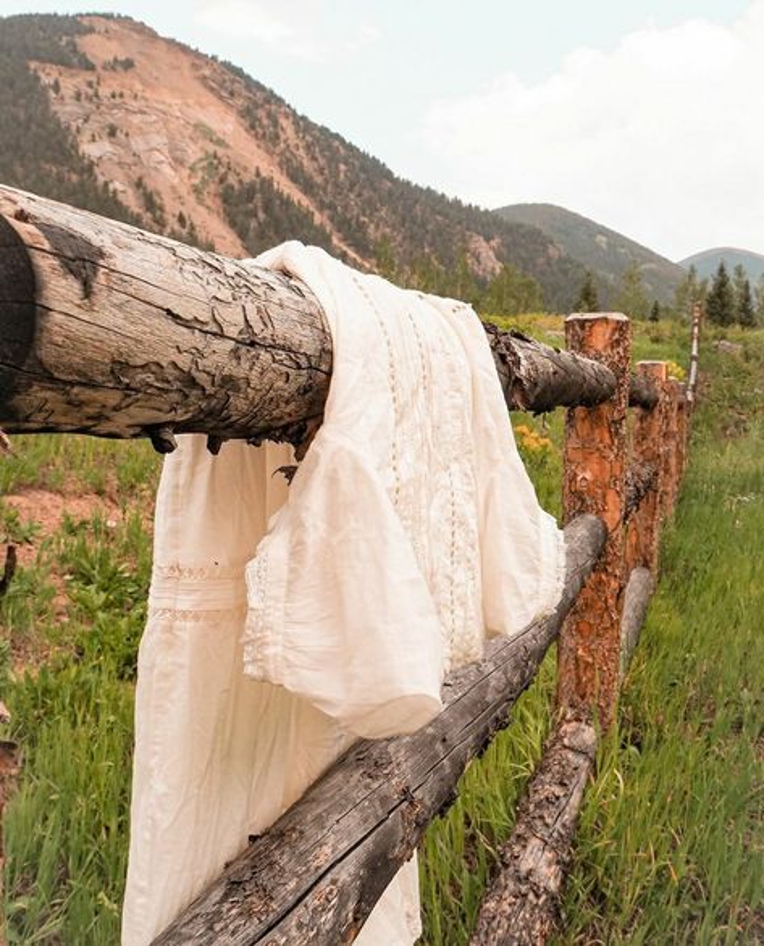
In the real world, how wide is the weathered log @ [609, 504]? Best guess: 0.16 m.
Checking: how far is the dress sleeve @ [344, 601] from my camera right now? It's about 1.11 m away.
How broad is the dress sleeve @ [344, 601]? The dress sleeve @ [344, 601]: about 0.19 m.
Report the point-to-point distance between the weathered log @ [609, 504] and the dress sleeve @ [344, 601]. Estimated: 1.98 m.
